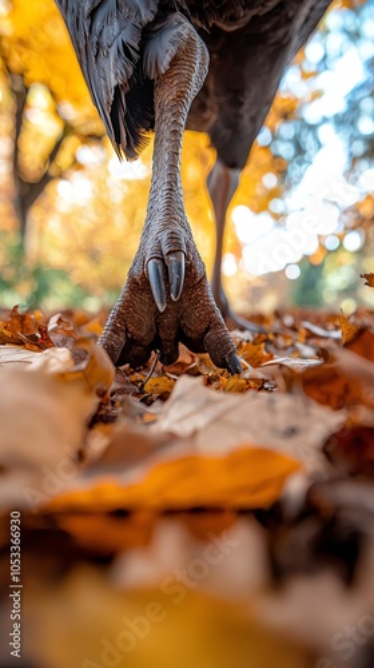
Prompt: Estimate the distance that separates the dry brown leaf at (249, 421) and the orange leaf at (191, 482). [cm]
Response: Roughly 8.0 centimetres.

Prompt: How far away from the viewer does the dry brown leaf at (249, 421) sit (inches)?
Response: Around 23.5 inches.

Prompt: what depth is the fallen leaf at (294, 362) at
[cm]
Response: The fallen leaf at (294, 362) sits about 83.6 centimetres away.

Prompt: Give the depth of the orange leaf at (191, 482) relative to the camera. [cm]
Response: 53.4 centimetres.

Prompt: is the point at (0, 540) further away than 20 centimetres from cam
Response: yes

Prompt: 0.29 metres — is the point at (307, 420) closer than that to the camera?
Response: no

